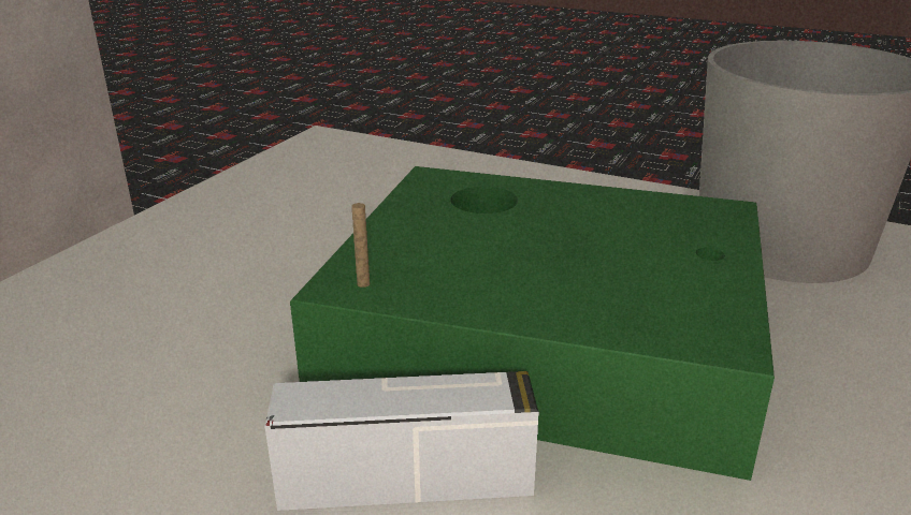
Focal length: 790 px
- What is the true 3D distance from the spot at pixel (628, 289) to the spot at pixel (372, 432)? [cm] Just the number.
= 12
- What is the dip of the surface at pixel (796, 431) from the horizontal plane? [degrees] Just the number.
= 0
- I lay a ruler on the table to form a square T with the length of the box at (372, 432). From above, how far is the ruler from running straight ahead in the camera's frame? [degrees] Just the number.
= 4
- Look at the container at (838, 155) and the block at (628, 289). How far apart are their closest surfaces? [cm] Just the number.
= 1
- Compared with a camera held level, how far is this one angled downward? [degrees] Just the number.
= 28
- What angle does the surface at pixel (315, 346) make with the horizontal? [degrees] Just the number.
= 90
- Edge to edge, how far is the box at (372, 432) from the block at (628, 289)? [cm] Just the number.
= 1
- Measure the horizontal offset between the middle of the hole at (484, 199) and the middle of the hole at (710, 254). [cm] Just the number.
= 11
